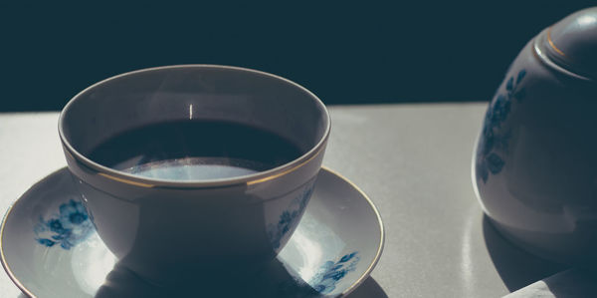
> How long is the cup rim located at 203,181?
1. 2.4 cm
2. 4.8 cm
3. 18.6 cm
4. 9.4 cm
4. 9.4 cm
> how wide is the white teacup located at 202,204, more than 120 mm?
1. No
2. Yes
1. No
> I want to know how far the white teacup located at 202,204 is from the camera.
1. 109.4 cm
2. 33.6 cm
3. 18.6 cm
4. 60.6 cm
2. 33.6 cm
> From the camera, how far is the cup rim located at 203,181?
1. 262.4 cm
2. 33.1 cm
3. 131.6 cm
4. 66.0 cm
2. 33.1 cm
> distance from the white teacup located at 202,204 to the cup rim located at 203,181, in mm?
10 mm
